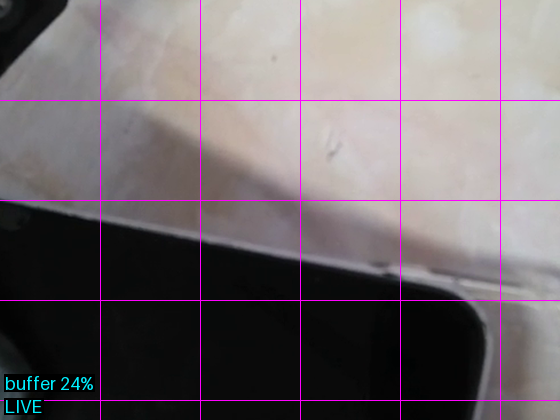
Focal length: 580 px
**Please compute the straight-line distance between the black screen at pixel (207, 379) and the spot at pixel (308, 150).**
Close to 6.3 cm.

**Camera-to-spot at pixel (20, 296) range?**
Maybe 12.3 cm.

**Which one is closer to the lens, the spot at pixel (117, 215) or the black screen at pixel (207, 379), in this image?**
Pretty sure it's the black screen at pixel (207, 379).

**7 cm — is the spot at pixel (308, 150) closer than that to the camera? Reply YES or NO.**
NO

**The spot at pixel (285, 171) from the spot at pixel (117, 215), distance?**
Just about 6.3 cm.

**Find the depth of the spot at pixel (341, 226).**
Close to 13.4 cm.

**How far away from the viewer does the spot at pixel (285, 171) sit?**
Roughly 14.7 cm from the viewpoint.

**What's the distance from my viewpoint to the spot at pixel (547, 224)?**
That's 10.8 cm.

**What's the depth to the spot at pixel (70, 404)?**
I'd say 11.5 cm.

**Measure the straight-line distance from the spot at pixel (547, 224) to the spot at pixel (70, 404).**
That's roughly 10.4 cm.

